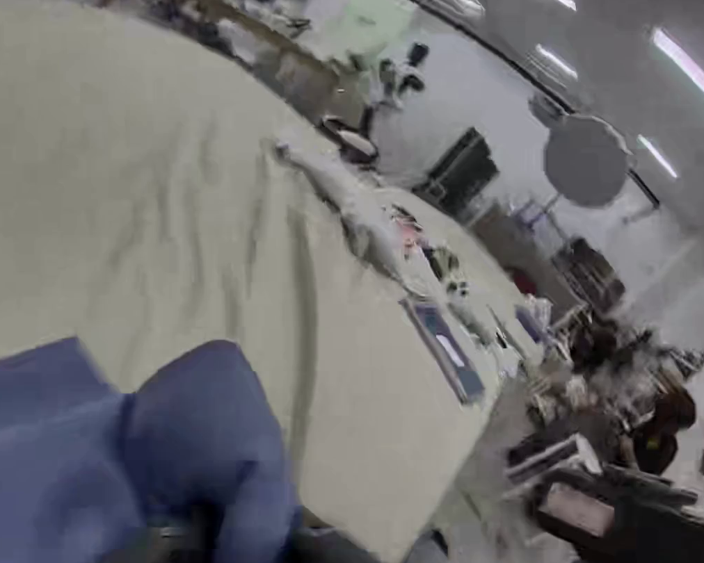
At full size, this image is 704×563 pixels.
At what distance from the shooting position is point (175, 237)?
265 millimetres

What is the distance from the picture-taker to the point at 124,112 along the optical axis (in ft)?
1.131

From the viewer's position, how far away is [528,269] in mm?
3322

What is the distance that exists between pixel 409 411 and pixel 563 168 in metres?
3.719

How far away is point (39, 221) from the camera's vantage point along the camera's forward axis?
0.593 ft

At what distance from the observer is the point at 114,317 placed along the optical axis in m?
0.182

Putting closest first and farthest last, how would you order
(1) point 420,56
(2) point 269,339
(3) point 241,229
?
(2) point 269,339 → (3) point 241,229 → (1) point 420,56

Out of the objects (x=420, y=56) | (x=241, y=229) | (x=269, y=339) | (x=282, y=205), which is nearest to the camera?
(x=269, y=339)

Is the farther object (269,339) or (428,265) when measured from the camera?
(428,265)

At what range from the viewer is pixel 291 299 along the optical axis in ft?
1.039

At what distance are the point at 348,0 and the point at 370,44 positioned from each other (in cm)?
101.6

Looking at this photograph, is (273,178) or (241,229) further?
(273,178)

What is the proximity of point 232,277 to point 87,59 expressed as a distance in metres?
0.406

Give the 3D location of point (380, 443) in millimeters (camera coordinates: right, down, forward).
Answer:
(26, 117, 278)

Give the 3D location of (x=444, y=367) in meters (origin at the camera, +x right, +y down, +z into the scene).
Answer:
(0.112, 0.097, 0.458)

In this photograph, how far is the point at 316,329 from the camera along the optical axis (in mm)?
314

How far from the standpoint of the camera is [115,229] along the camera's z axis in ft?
0.740

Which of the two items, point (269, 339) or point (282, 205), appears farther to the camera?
point (282, 205)

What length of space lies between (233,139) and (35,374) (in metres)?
0.428

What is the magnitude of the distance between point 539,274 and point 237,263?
346.2cm

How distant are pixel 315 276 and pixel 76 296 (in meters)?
0.228

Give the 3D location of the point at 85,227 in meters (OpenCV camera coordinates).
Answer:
(-0.162, -0.038, 0.207)

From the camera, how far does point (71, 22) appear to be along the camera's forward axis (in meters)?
0.492
